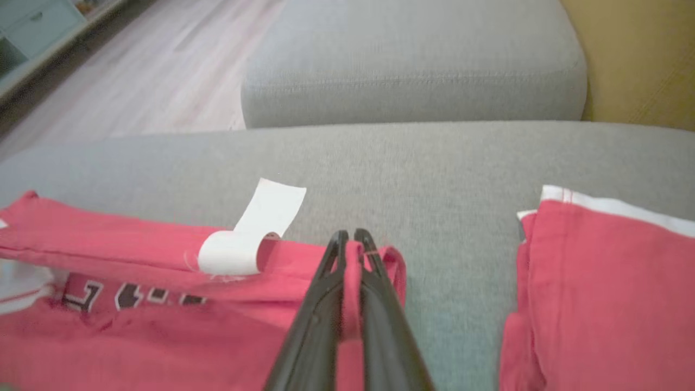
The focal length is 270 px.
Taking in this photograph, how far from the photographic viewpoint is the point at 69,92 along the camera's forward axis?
4.679 feet

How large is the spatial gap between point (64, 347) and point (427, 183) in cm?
29.9

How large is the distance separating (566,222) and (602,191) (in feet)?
0.260

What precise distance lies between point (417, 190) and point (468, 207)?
4.2cm

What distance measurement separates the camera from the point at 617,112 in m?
0.347

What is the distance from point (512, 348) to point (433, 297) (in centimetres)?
5.0

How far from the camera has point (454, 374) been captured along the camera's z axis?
0.489 ft

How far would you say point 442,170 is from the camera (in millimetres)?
236

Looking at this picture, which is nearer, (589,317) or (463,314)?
(589,317)

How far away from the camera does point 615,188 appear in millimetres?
203

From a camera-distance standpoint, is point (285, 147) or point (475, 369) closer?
point (475, 369)

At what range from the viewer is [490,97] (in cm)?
36.6

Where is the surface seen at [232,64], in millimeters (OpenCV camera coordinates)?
(-529, -694, 1204)

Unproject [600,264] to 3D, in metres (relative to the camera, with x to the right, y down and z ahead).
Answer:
(0.138, 0.026, 0.141)

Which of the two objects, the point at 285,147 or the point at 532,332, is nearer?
the point at 532,332

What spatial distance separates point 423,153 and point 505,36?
0.272 metres

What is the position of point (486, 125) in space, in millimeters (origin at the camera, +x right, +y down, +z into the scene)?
(147, -97, 281)

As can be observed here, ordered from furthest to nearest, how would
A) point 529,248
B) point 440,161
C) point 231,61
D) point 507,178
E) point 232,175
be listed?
point 231,61, point 232,175, point 440,161, point 507,178, point 529,248

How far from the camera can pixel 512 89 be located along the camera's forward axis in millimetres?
358

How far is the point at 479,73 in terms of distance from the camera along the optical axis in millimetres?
358

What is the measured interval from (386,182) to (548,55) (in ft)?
1.062

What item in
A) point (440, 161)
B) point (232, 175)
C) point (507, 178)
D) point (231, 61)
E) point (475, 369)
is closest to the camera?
point (475, 369)

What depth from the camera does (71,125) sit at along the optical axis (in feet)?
3.976
